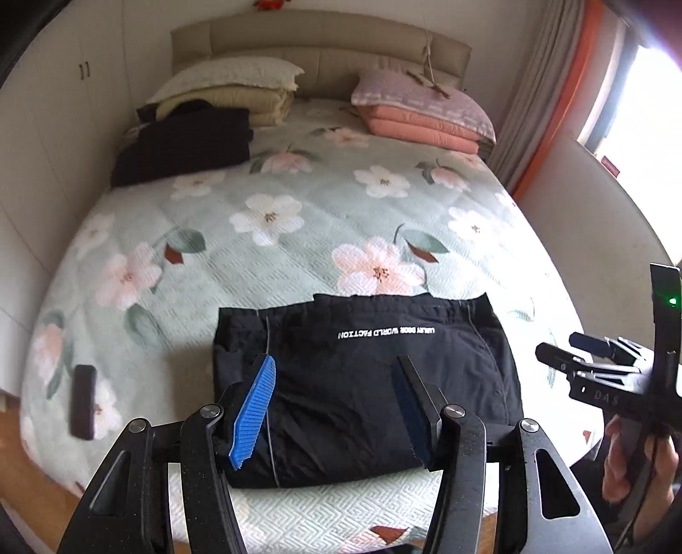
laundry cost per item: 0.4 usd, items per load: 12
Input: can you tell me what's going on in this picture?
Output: a gripper with two jaws is held over a folded black garment on a bed with a floral cover, with pillows at the far end and another gripper held by a hand on the right.
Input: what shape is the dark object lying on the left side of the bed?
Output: a rounded rectangle
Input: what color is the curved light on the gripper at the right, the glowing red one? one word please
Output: green
Input: Report the depth value at the spot at (x=458, y=107). In millimeters, please. Answer in JSON.
Output: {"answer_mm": 967}
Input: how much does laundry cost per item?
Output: it costs 0.4 usd per item.
Input: Please give distance of the black garment located at (x=367, y=384) from the floral bedspread located at (x=299, y=222). In millimeters, please. Answer in JSON.
Output: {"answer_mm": 468}
